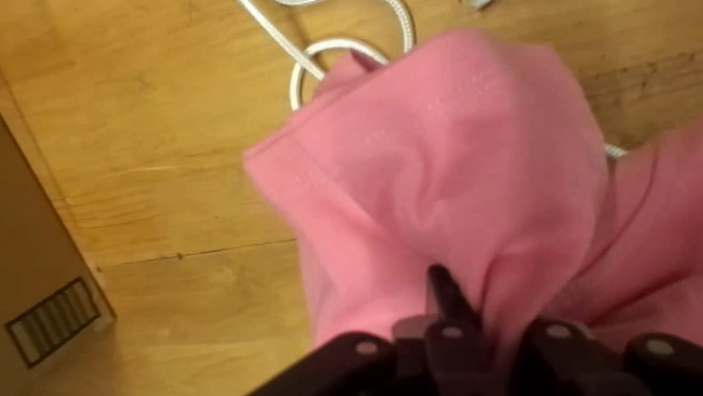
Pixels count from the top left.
The depth of the spot at (125,38) is 16.1 in.
Of the spot at (233,354) and the spot at (616,299), nearest the camera position is the spot at (616,299).
In camera coordinates, the spot at (124,72) has a depth of 16.5 in.
The spot at (616,299) and the spot at (233,354) are 14.6 in apart.
The front-to-back separation from the spot at (362,262) back to the spot at (140,7) is 8.5 in.
The spot at (632,220) sits 6.5 in from the camera.
